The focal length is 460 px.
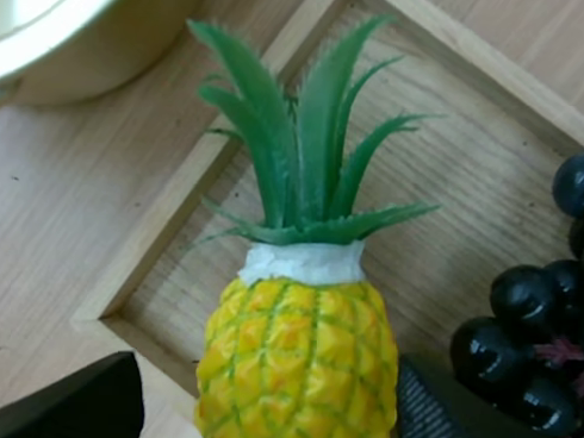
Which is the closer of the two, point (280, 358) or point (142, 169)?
point (280, 358)

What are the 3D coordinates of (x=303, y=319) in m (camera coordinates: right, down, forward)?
(0.003, 0.025, 0.115)

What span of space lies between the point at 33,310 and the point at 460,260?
0.169 m

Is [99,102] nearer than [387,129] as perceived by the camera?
No

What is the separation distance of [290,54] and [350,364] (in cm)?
10.2

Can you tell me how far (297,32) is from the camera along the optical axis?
0.513 feet

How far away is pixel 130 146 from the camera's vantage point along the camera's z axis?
18.7cm

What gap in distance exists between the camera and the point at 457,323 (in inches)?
6.31

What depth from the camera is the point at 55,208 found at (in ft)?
0.626

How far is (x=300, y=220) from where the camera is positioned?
4.83 inches

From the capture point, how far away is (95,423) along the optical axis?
0.095 meters

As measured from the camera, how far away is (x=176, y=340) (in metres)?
0.173

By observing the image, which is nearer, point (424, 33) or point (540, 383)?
point (540, 383)

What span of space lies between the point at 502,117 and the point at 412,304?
7.4cm

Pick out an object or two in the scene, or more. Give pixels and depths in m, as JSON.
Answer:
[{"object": "small yellow pineapple", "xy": [297, 385], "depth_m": 0.111}, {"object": "gold pot", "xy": [33, 29], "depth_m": 0.116}, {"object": "wooden tray", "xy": [463, 183], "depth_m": 0.162}]

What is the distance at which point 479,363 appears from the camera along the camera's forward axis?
12.6 centimetres

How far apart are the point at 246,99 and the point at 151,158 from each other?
0.081 meters

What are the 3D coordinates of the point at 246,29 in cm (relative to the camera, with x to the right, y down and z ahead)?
(-1.7, -7.3, 18.3)
